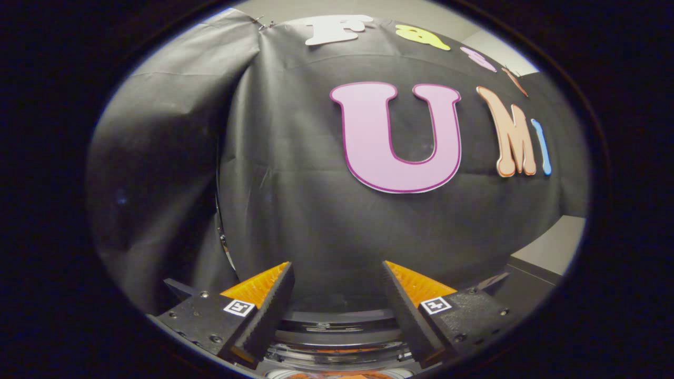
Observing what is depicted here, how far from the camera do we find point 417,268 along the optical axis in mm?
337

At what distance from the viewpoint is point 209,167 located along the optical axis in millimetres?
278

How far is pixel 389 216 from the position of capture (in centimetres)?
33.8

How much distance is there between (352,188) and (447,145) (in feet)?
0.777

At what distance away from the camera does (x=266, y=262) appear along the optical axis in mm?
343

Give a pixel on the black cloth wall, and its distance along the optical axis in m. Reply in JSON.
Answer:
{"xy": [295, 200], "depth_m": 0.347}

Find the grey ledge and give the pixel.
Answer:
[553, 247]

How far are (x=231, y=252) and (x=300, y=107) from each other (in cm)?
41.3

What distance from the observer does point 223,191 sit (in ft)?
0.990

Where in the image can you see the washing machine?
(337, 318)

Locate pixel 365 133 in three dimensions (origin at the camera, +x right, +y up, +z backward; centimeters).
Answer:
(4.8, 14.6, -32.8)

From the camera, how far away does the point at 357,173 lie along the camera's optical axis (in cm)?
33.8

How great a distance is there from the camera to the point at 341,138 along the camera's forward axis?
337 mm

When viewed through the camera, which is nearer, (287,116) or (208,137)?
(208,137)

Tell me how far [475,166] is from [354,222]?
1.040ft

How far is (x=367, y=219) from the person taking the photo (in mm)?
342

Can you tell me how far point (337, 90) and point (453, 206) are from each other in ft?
1.283

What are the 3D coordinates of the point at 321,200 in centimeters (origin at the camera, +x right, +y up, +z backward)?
(-4.1, -1.0, -34.6)
